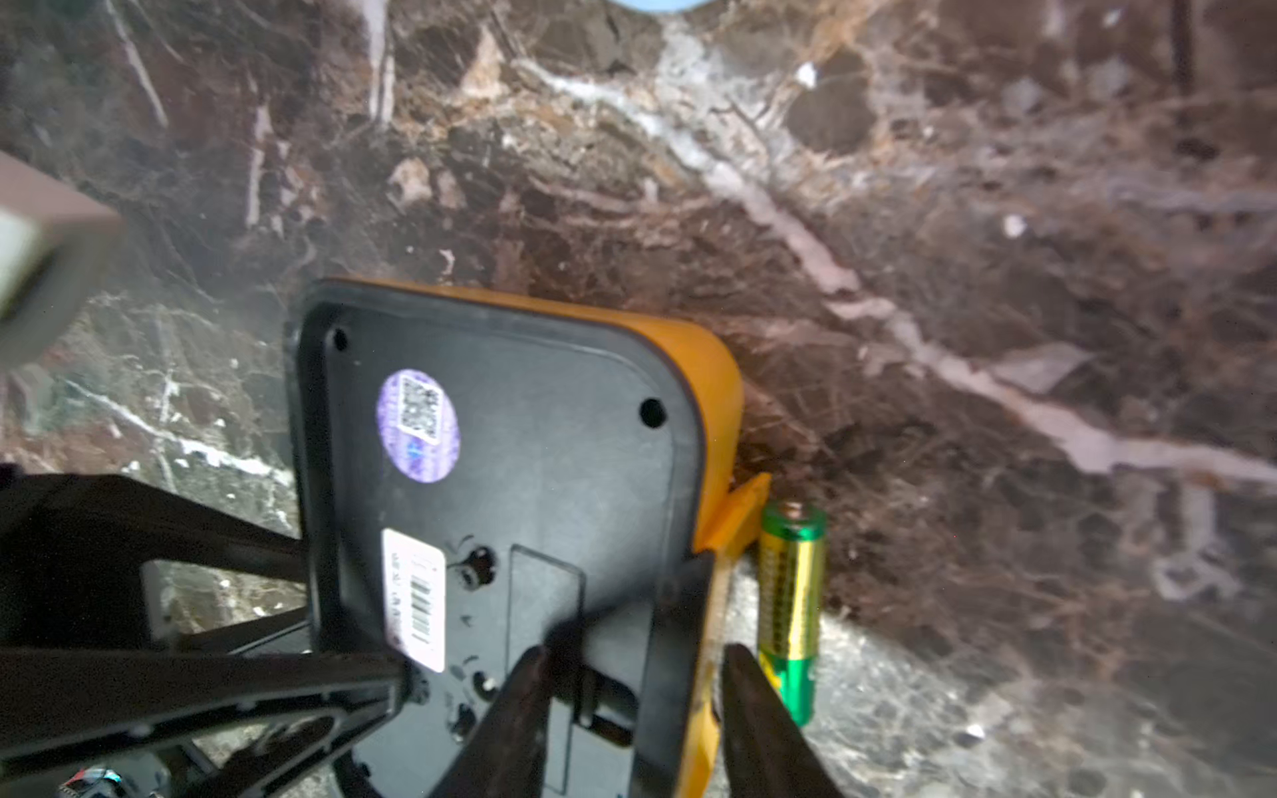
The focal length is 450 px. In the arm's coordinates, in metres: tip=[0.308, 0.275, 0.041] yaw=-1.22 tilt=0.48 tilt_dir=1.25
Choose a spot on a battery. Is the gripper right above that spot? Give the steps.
Battery: at (791, 608)
Spot straight below the gripper: (635, 665)
Gap right in the image ≈ 0.029 m
Gap up in the image ≈ 0.011 m
Image right, in the arm's axes = (cos(yaw), sin(yaw)) = (cos(-1.22), sin(-1.22)) = (0.344, -0.939)
Image up, in the arm's axes = (-sin(yaw), cos(yaw)) = (0.939, 0.344)
Move = gap right × image right + gap up × image up = 0.029 × (0.344, -0.939) + 0.011 × (0.939, 0.344) = (0.020, -0.023) m
New position = tip + move = (0.308, 0.275) + (0.020, -0.023) = (0.328, 0.252) m
Length of the move = √(0.020² + (-0.023)²) = 0.030 m
Lined up (within 0.02 m)? 0.030 ≥ 0.02, so no
